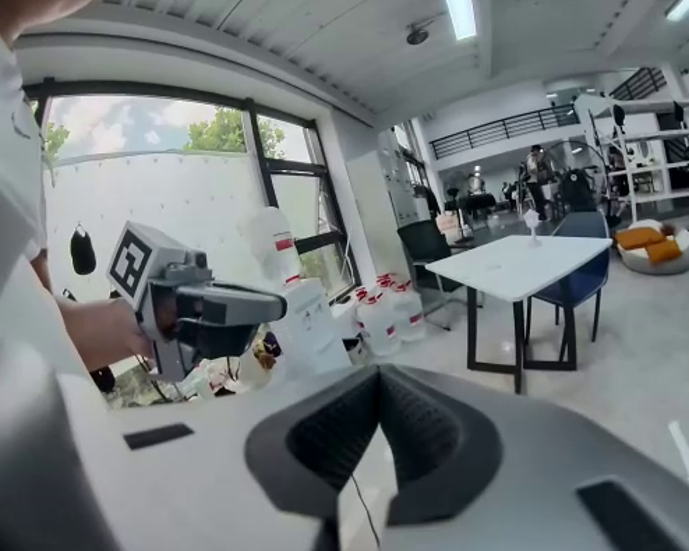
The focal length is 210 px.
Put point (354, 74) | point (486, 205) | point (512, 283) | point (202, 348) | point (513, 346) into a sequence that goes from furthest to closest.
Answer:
point (486, 205) → point (354, 74) → point (513, 346) → point (512, 283) → point (202, 348)

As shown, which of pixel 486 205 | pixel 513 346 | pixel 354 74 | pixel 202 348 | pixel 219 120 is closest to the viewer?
pixel 202 348

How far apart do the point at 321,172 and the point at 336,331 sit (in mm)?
1879

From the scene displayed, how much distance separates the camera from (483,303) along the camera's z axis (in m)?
1.852

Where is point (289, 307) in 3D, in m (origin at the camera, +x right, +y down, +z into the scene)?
(-0.310, 0.180, 1.181)

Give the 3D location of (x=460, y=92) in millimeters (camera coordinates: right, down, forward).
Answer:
(1542, -2574, 2027)

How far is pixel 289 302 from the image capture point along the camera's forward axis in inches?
46.22

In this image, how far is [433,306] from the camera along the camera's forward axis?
2216mm

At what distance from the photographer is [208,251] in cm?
143.1

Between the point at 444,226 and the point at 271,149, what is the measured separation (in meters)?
5.316

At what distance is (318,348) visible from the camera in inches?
51.99

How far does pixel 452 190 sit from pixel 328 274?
3030 mm

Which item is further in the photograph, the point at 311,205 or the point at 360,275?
the point at 360,275

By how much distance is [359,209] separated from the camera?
2370 millimetres

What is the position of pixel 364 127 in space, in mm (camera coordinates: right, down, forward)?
(250, -2298, 2817)

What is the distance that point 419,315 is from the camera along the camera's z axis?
173.9cm

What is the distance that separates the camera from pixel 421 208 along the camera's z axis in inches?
114.42

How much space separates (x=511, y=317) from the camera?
145.4 cm

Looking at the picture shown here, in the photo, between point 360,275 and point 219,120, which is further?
point 360,275

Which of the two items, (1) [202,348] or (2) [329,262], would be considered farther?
(2) [329,262]

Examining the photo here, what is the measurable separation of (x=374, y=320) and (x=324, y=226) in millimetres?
1390

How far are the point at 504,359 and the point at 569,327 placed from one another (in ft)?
1.643

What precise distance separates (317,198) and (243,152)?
990mm
